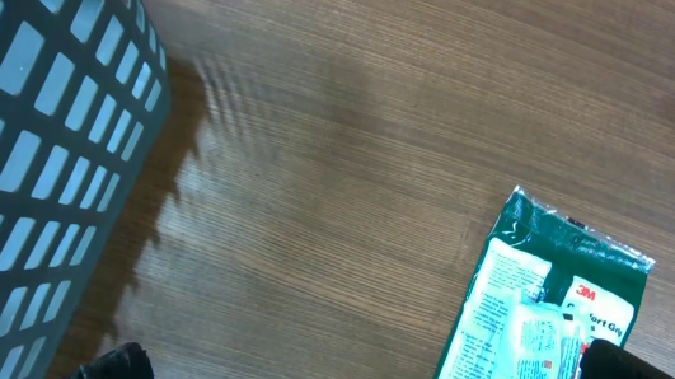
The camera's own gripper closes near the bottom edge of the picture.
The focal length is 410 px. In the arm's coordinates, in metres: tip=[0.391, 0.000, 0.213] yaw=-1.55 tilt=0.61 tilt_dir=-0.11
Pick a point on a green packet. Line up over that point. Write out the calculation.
Green packet: at (551, 262)
Where the gripper would land: (338, 306)
Offset right in the picture ≈ 0.166 m
Offset up in the picture ≈ 0.035 m
Picture right, in the arm's axes = (cos(yaw), sin(yaw)) = (cos(-1.55), sin(-1.55)) = (0.021, -1.000)
Picture up, in the arm's axes = (-sin(yaw), cos(yaw)) = (1.000, 0.021)
Move = offset right × picture right + offset up × picture up = 0.166 × (0.021, -1.000) + 0.035 × (1.000, 0.021) = (0.038, -0.165) m
New position = tip + move = (0.391, 0.000) + (0.038, -0.165) = (0.429, -0.165) m
Distance to move = √(0.038² + (-0.165)²) = 0.169 m
Already lined up (within 0.02 m)? 0.169 ≥ 0.02, so no
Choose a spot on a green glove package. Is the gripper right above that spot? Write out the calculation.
Green glove package: at (553, 296)
Where the gripper would land: (338, 306)
Offset right in the picture ≈ 0.165 m
Offset up in the picture ≈ 0.008 m
Picture right, in the arm's axes = (cos(yaw), sin(yaw)) = (cos(-1.55), sin(-1.55)) = (0.021, -1.000)
Picture up, in the arm's axes = (-sin(yaw), cos(yaw)) = (1.000, 0.021)
Move = offset right × picture right + offset up × picture up = 0.165 × (0.021, -1.000) + 0.008 × (1.000, 0.021) = (0.011, -0.165) m
New position = tip + move = (0.391, 0.000) + (0.011, -0.165) = (0.402, -0.165) m
Distance to move = √(0.011² + (-0.165)²) = 0.165 m
Lined up (within 0.02 m)? 0.165 ≥ 0.02, so no
